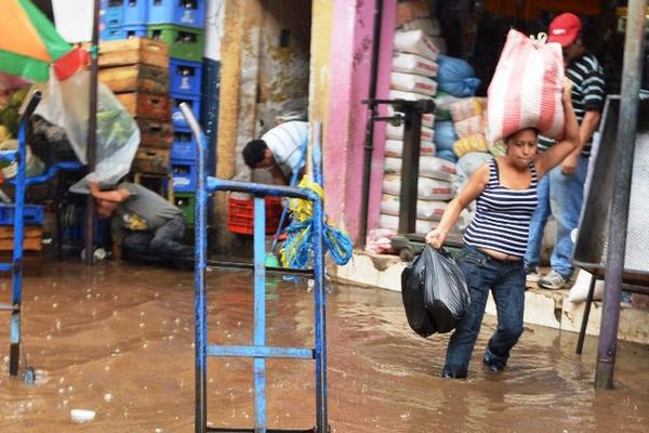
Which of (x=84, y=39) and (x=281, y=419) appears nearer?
(x=281, y=419)

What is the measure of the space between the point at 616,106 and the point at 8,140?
26.9 feet

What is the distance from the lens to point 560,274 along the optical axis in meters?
12.7

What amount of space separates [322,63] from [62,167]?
2.83 metres

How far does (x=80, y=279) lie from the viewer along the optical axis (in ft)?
50.2

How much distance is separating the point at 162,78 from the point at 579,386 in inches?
405

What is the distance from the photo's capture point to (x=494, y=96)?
29.2 ft

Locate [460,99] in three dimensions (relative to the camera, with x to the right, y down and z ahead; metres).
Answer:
(1.30, -1.12, 16.50)

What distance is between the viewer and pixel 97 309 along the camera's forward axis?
12649 millimetres

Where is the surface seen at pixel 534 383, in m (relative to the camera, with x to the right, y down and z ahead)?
(1.13, 0.89, 9.24)

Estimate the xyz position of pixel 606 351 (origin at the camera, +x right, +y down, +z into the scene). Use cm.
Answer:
(144, 69, 883)

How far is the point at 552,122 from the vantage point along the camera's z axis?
346 inches

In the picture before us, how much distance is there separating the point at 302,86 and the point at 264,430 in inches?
598

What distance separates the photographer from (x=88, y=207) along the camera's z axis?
17.1 m

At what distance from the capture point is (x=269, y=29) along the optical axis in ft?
64.9

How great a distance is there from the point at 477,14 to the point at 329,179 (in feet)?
8.01

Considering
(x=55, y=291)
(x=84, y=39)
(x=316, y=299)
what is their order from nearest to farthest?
(x=316, y=299) < (x=55, y=291) < (x=84, y=39)

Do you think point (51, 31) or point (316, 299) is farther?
point (51, 31)

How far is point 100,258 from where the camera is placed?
18018 mm

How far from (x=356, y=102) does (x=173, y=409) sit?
346 inches

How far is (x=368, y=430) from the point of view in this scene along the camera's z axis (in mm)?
7300

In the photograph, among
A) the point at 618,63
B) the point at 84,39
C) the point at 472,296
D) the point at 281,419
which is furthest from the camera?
the point at 84,39

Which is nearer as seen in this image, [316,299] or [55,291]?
[316,299]
